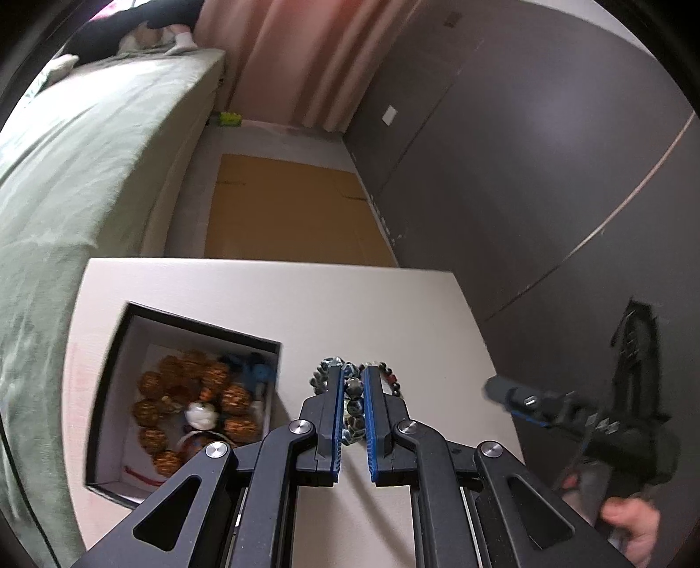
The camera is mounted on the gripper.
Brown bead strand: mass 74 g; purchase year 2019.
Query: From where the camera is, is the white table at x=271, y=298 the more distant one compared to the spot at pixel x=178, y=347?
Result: Yes.
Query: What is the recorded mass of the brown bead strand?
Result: 74 g
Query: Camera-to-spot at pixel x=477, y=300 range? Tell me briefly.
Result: It's 69.3 cm away.
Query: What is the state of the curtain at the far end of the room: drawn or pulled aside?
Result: Drawn
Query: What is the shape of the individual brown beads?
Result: Round
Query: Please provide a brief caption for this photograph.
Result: Gripper holding beaded bracelets above a table
